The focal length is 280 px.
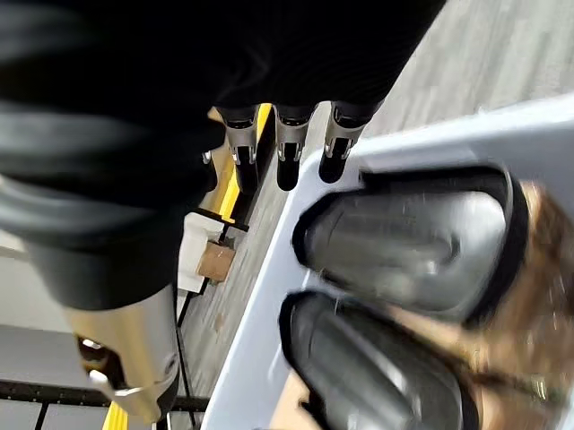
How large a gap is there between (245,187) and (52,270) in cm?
12.9

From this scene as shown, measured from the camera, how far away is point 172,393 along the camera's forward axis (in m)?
0.126

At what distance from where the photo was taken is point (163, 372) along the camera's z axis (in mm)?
110

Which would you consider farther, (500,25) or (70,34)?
(500,25)

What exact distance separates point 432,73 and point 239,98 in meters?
0.920

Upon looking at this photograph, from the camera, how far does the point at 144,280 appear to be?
80 mm

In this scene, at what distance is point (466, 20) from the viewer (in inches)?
28.65

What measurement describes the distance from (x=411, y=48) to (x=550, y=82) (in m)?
0.708

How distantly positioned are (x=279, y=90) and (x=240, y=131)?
6.0 cm

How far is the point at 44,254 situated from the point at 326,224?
0.304 meters

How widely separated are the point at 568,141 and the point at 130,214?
0.769ft

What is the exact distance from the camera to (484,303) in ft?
0.580

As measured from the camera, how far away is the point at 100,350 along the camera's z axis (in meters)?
0.091

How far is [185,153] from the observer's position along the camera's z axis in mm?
65

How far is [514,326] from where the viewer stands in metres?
0.194

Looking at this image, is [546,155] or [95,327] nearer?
[95,327]

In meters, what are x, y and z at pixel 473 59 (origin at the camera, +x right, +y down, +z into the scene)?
(0.487, -0.416, 0.690)

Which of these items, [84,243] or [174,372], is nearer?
[84,243]

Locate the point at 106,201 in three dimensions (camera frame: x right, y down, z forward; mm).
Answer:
(-36, -6, 61)

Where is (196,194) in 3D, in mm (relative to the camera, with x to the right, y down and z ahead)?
(-20, -9, 75)

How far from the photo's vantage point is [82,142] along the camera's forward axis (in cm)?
5.3

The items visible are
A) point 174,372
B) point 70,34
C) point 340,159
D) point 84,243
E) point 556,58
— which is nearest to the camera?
point 70,34

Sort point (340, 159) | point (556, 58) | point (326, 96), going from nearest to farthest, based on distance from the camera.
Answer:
1. point (326, 96)
2. point (340, 159)
3. point (556, 58)
